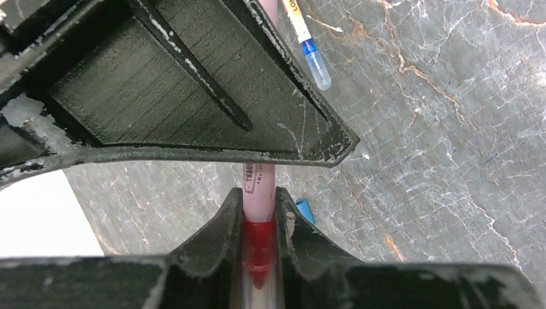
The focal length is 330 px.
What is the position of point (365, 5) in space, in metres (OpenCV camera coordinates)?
(0.071, -0.114, 0.251)

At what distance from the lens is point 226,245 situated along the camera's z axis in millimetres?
83

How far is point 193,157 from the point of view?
93 mm

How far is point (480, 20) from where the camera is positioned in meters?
0.22

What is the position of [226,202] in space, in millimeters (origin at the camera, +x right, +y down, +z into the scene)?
(-17, 18, 120)

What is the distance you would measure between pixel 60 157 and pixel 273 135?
0.06m

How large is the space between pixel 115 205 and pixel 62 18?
0.52 metres

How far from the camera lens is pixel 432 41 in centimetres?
23.9

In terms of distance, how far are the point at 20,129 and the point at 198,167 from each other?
33.0 centimetres

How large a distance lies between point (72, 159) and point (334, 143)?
7.7 cm

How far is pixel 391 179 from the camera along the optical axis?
29.1cm

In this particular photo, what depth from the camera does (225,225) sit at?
0.316 ft

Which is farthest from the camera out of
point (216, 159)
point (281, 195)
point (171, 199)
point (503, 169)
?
point (171, 199)

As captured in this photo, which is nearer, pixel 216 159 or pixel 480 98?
pixel 216 159

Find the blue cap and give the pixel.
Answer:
(305, 210)

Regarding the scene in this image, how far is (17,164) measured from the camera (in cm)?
7.4

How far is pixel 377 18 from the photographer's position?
251 mm

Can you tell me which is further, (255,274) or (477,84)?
(477,84)
